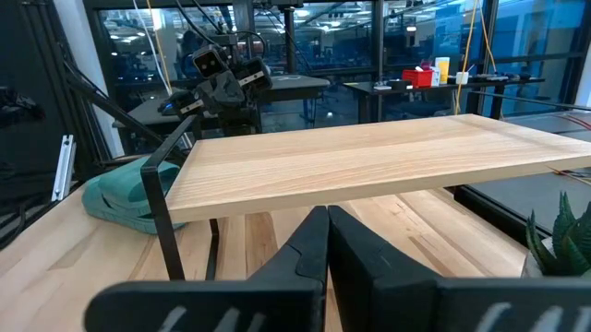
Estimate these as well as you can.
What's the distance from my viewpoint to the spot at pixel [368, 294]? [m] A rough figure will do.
Looks like 0.06m.
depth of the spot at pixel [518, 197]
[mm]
Around 496mm.
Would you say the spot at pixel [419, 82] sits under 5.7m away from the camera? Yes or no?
yes
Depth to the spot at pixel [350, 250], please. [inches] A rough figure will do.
3in.
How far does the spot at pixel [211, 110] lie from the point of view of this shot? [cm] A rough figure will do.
Estimated at 57cm.
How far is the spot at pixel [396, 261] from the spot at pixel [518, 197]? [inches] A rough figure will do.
22in
